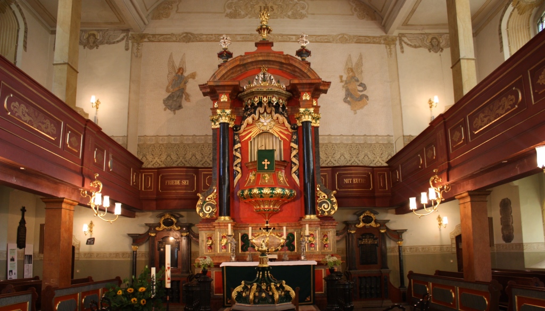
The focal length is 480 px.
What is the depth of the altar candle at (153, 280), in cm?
520.3
